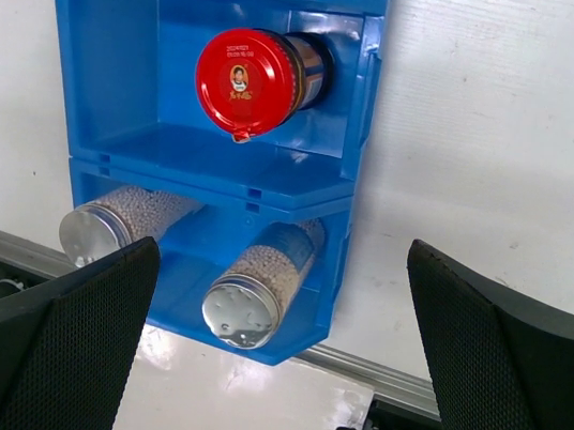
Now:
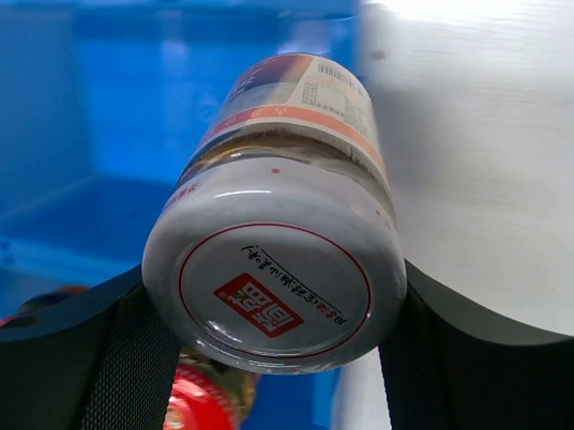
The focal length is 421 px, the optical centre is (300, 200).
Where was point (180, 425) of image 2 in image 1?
[243, 87]
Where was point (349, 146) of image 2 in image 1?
out of view
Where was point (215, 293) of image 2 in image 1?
moved
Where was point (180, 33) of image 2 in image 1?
out of view
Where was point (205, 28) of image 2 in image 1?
out of view
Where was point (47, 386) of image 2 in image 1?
on the gripper
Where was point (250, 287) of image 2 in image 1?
moved
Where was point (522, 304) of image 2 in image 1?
[535, 77]
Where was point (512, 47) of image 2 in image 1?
out of view
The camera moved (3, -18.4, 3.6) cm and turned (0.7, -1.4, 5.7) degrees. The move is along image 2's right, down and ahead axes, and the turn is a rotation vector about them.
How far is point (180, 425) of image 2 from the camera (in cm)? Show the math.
In image 1: (243, 87)
Lens distortion: small
Without the rotation = (243, 87) rotated by (-0.7, 1.4, -5.7) degrees = (243, 99)
Disparity in y = 99 - 425 = -326 px
Pixels from centre = 99 - 200 = -101 px
Depth = (focal length × move down - pixels from centre × move ahead) / disparity = (421 × (-18.4) - (-101) × 3.6) / (-326) = (-7746.4 - (-363.6)) / (-326) = -7382.8 / (-326) = 22.6 cm
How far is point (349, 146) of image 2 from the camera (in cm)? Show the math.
In image 1: out of view, so can't triangulate
Depth by eye ≈ 10.8 cm
